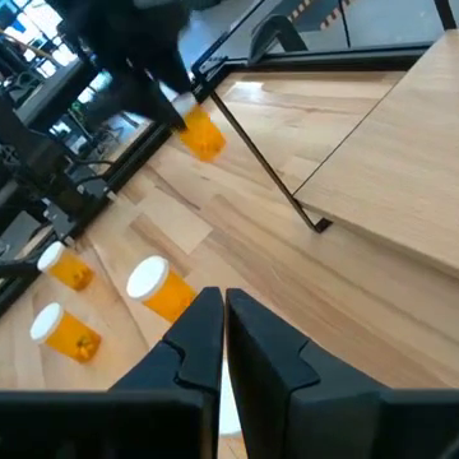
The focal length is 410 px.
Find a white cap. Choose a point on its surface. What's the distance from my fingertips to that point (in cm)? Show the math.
Where the fingertips would meet: pixel (227, 303), depth: about 10.9 cm
White cap: pixel (145, 281), depth: about 36.8 cm
Forward = object depth - fingertip depth = 36.8 - 10.9 = 25.9 cm
Right of the fingertips: about -4.8 cm
Down from the fingertips: about 2.5 cm
Straight-line distance = sqrt(forward^2 + right^2 + down^2) = sqrt(25.9^2 + (-4.8)^2 + 2.5^2) = 26.5 cm
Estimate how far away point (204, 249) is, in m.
0.458
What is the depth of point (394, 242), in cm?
25.6
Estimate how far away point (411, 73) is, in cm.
34.4
